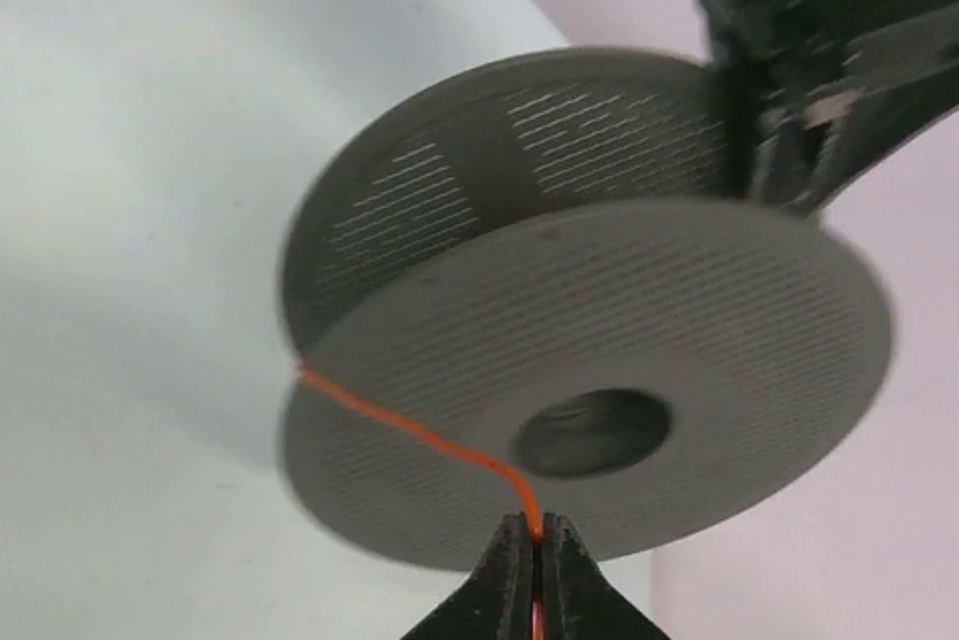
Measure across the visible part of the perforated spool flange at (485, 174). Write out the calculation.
True size ≈ 13.0 cm
Endpoints: (287, 248), (713, 89)
Size in the image = √((713 - 287)² + (248 - 89)²) = 455 px
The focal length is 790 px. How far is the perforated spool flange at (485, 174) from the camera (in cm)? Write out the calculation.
Distance = focal length · true size / size in the image = 790 · 13.0 / 455 = 22.6 cm
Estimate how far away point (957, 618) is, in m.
0.61
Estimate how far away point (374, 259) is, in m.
0.23
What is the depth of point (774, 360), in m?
0.24
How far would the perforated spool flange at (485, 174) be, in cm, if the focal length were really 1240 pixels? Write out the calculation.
Distance = focal length · true size / size in the image = 1240 · 13.0 / 455 = 35.4 cm
